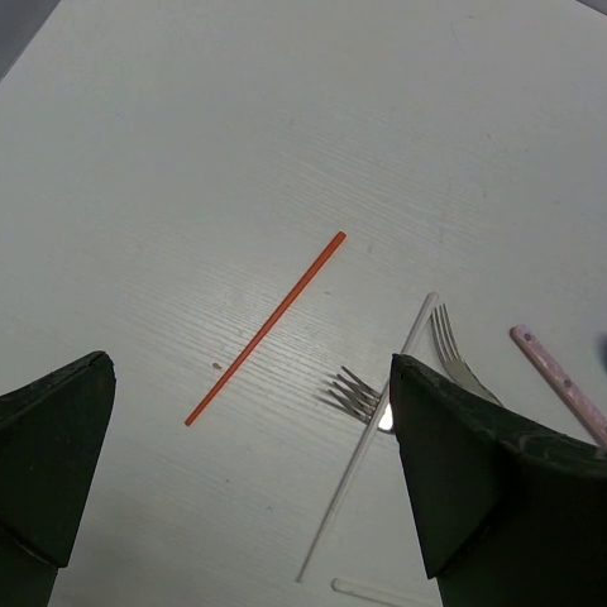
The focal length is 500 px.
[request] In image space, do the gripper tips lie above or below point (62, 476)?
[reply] Above.
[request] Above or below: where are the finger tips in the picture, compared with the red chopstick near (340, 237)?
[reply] Below.
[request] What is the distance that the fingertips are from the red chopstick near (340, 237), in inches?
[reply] 10.4 in.
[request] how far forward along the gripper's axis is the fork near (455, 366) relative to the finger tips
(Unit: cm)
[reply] 12.7 cm.
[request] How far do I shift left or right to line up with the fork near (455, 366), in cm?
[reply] Right by 15.0 cm.
